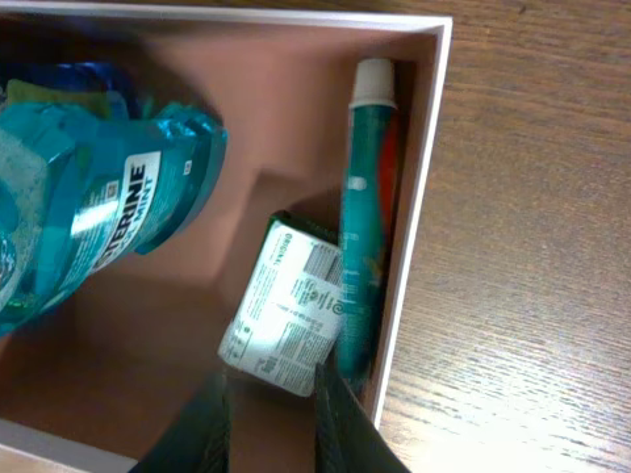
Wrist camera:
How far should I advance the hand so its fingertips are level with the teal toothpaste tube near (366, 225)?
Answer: 0.094m
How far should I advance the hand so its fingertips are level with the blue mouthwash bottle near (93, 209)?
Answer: 0.044m
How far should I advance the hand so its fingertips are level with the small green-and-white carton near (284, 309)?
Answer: 0.109m
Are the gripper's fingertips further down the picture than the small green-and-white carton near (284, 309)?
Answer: yes
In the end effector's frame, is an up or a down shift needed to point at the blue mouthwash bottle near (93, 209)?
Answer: up
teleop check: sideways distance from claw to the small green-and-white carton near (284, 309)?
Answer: right by 0.012m
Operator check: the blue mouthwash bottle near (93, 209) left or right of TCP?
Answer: left
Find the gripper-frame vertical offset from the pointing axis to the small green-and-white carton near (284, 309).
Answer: down by 0.052m
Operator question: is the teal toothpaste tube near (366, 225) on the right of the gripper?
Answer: yes
